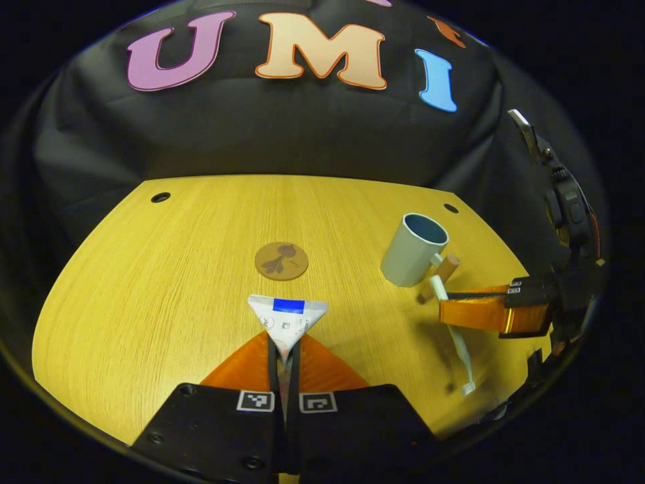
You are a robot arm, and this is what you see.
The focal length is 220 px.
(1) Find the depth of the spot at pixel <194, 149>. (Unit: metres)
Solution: 0.454 metres
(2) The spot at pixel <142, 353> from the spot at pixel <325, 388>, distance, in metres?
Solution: 0.242 metres
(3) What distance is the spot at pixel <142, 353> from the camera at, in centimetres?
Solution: 15.5 centimetres
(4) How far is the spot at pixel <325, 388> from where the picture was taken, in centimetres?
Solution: 7.7 centimetres
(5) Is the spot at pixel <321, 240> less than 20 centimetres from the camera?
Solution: no
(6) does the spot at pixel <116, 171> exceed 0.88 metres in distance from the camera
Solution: no
